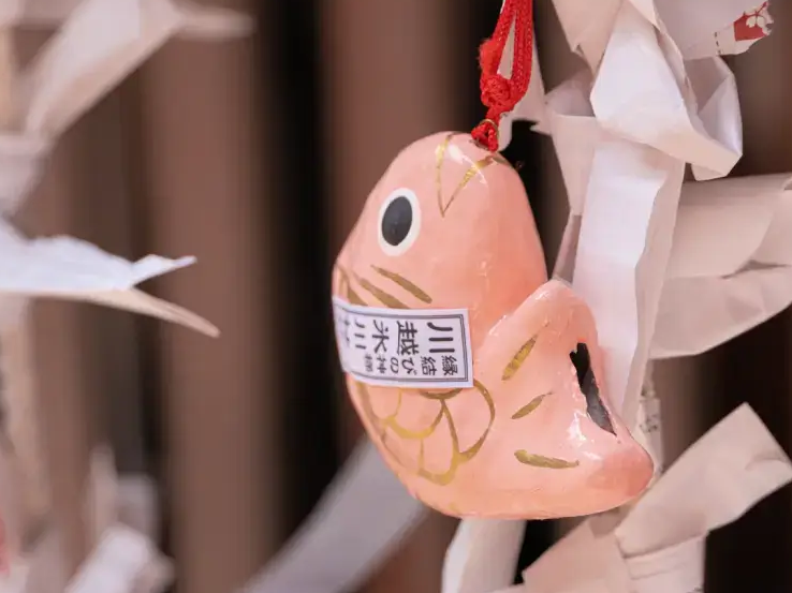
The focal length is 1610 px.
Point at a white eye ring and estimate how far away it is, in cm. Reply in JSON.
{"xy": [397, 221], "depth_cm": 23.8}
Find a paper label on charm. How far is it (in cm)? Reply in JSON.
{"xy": [404, 345], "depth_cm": 23.5}
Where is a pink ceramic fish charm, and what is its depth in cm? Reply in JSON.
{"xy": [474, 345], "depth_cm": 23.2}
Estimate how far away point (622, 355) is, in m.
0.233
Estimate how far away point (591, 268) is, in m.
0.235
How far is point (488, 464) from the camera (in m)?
0.230
